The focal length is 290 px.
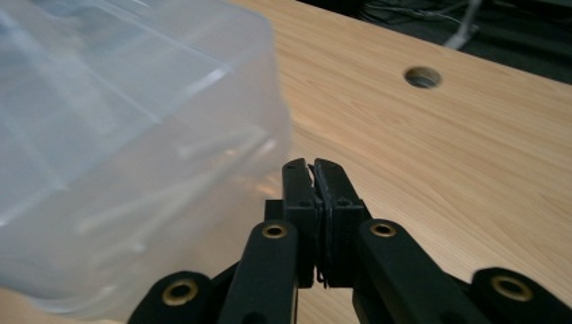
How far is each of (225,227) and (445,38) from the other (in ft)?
5.63

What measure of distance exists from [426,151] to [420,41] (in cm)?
22.7

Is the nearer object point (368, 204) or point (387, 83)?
point (368, 204)

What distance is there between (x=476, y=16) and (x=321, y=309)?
77.97 inches

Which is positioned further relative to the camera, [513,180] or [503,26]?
[503,26]

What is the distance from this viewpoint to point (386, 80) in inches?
15.86

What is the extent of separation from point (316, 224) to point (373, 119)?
1.005ft

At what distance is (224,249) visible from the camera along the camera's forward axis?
27.5cm

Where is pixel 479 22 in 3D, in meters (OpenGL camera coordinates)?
(1.070, 0.770, -1.602)

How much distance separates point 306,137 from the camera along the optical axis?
0.35 metres

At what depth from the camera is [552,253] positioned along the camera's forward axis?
9.75 inches

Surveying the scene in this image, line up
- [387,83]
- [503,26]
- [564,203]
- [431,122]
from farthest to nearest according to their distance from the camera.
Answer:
[503,26]
[387,83]
[431,122]
[564,203]

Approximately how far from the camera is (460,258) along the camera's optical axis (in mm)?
251

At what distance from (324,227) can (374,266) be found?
0.91 inches

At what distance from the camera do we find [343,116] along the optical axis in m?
0.37

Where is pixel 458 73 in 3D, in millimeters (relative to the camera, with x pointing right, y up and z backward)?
(236, 121, -399)

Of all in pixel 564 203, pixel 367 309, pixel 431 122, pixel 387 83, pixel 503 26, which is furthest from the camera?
pixel 503 26

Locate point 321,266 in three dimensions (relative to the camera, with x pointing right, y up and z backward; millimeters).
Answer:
(10, -29, -82)

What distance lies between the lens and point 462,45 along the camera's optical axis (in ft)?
4.85

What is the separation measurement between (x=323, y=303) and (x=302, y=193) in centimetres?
18.9

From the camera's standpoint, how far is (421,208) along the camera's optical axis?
28.3cm

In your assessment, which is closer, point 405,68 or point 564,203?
point 564,203

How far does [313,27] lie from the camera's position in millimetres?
505
